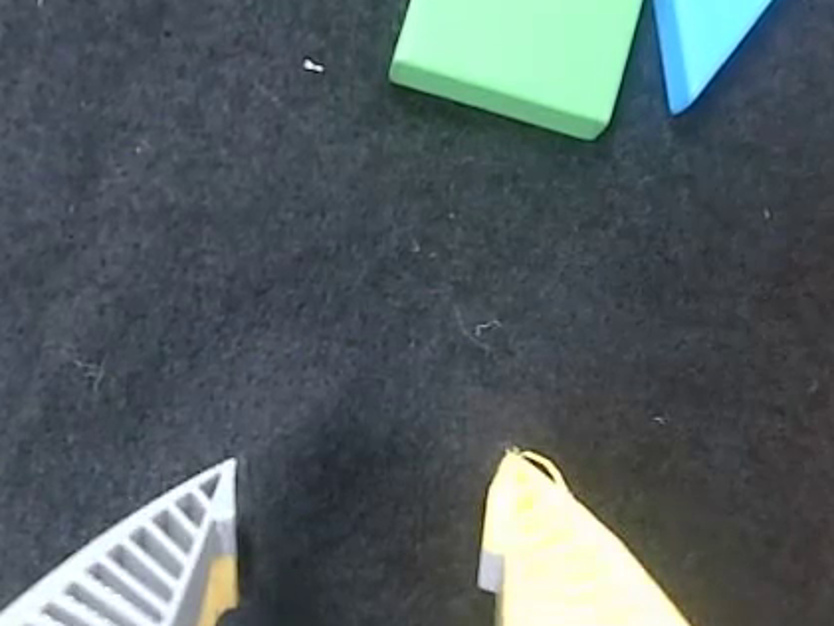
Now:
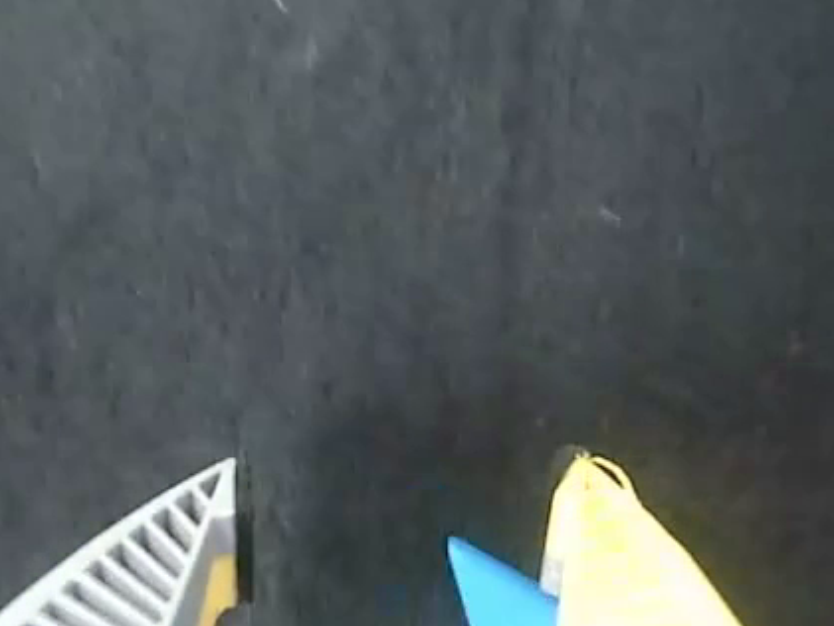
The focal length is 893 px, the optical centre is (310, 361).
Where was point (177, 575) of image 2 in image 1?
on the gripper
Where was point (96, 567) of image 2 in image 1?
on the gripper
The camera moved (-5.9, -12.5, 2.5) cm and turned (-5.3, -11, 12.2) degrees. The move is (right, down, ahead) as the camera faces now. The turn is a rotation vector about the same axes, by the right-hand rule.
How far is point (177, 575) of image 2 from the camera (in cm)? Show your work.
Match in image 1: it moves with the camera, so can't triangulate
Depth by eye ≈ 10.8 cm
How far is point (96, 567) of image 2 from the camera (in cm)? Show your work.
Match in image 1: it moves with the camera, so can't triangulate
Depth by eye ≈ 10.5 cm
